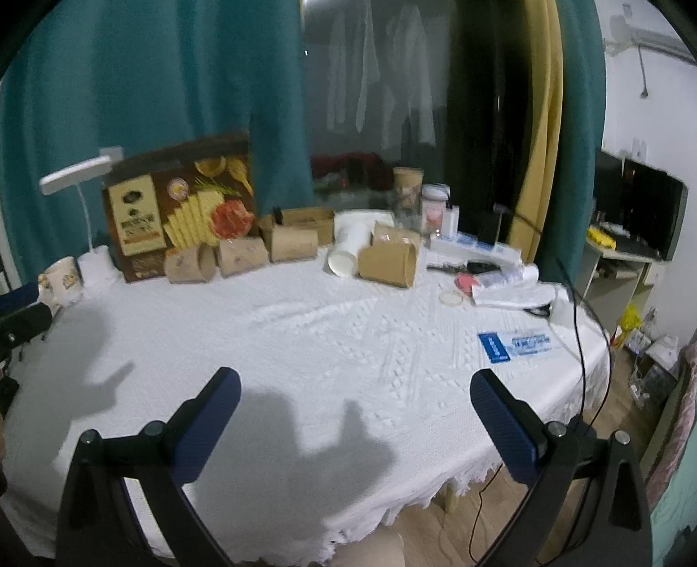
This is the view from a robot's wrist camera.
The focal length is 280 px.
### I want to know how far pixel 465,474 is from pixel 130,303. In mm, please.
About 587mm, straight-line.

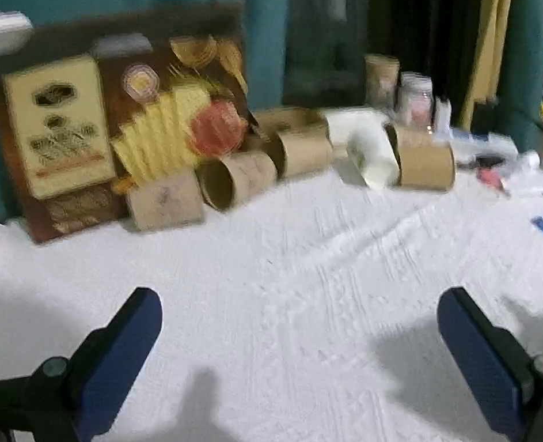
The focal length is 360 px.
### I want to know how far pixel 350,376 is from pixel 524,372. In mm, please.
About 221mm, straight-line.

